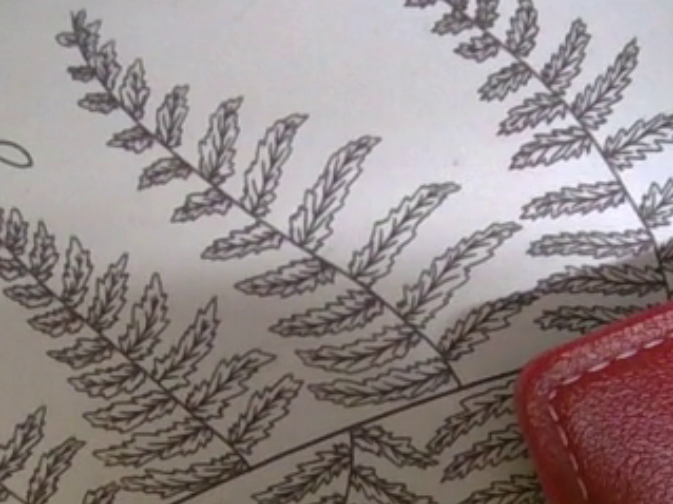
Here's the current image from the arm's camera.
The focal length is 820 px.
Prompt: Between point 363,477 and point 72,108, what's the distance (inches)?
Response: It's about 2.0 in.

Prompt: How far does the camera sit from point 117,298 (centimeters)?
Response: Roughly 8.7 cm.

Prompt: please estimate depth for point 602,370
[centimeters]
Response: Its depth is about 8.5 cm.

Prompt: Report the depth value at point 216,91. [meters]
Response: 0.088 m, roughly.

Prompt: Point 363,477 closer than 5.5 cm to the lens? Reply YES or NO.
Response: NO

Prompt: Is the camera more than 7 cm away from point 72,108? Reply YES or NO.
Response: YES

